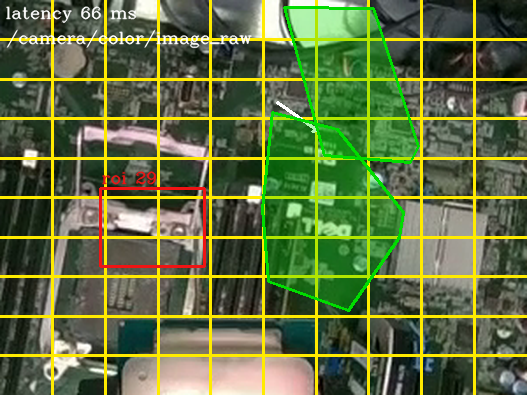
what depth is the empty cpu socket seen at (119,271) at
Approx. 14.2 inches
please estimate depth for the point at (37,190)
Approx. 13.9 inches
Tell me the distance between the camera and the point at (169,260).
Approx. 14.3 inches
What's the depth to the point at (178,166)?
Approx. 14.4 inches
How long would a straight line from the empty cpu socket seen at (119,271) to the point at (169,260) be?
Approx. 1.0 inches
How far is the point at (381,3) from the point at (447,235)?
Approx. 5.2 inches
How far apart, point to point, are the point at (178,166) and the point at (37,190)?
Approx. 2.9 inches
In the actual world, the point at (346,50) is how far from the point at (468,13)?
Approx. 2.5 inches
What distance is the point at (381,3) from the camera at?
Approx. 15.5 inches
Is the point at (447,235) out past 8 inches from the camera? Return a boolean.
True
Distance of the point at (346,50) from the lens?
Approx. 14.5 inches
